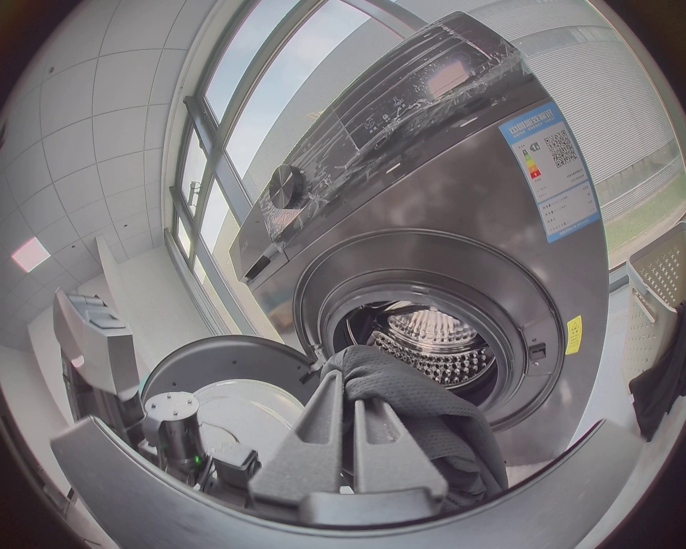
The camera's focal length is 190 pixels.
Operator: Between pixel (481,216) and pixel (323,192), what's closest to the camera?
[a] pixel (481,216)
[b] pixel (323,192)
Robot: [a] pixel (481,216)
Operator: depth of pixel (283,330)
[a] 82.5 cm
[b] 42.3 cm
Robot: [b] 42.3 cm
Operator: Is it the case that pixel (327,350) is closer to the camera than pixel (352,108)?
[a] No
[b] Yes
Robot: [a] No
